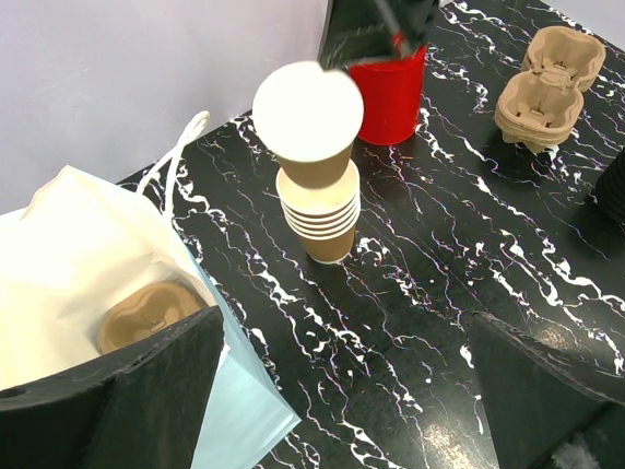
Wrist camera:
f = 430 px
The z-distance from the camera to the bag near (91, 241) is 363 mm.
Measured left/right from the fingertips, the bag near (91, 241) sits 222 mm to the left.
